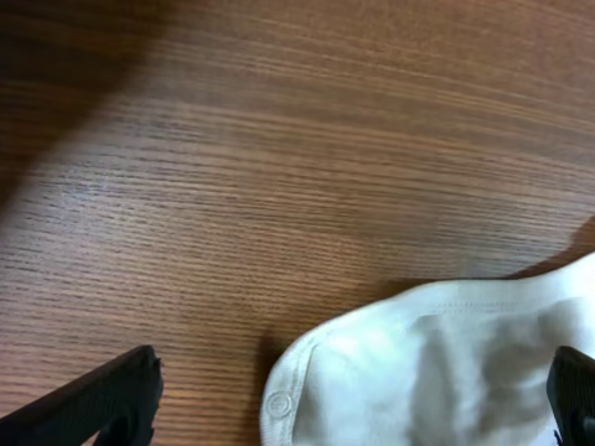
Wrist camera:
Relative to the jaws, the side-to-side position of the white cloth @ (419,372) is 2.6 cm to the right.
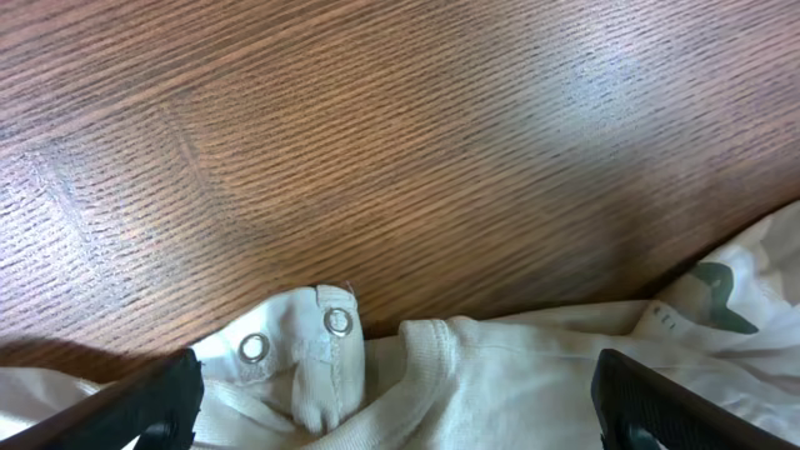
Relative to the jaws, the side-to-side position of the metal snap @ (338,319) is 1.9 cm to the left.
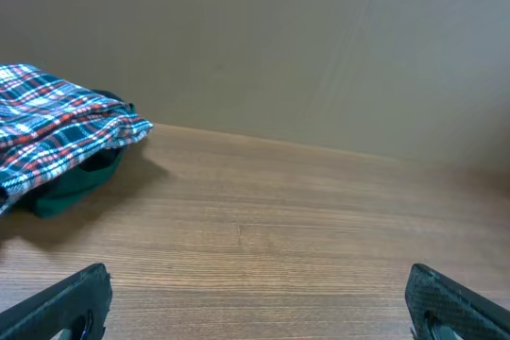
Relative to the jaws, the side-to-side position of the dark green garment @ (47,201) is 22.7 cm to the left.
